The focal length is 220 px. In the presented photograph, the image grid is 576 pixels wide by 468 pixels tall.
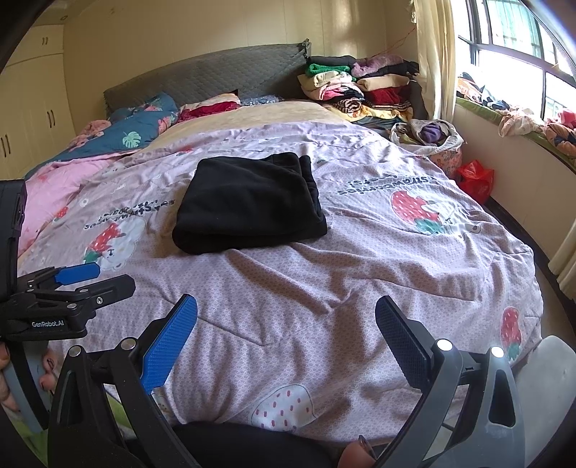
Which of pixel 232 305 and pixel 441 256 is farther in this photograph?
pixel 441 256

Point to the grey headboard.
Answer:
(216, 72)

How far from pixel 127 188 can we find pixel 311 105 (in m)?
1.27

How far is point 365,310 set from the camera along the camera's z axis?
19.2 cm

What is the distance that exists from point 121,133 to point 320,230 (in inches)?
46.88

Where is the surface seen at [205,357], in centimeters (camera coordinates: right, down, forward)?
(-7.8, 11.7, 17.9)

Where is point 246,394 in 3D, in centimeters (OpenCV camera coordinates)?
(-3.5, 13.6, 15.2)

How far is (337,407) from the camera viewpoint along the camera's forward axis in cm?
12.9

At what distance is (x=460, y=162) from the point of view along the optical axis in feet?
3.65

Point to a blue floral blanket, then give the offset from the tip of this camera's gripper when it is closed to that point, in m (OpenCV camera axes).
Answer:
[137, 122], offset (-0.843, -0.675, 0.783)

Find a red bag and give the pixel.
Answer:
(475,180)

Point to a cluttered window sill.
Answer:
[522, 119]

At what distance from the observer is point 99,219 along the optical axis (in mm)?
385

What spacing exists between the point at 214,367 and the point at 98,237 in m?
0.38

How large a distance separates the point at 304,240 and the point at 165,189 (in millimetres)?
363

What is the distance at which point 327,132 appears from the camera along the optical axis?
0.68 meters

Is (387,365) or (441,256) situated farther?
(441,256)

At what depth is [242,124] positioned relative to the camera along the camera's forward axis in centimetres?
98.0

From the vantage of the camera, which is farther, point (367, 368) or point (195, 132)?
point (195, 132)

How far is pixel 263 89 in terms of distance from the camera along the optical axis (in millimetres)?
1716

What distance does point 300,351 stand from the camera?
0.18 metres
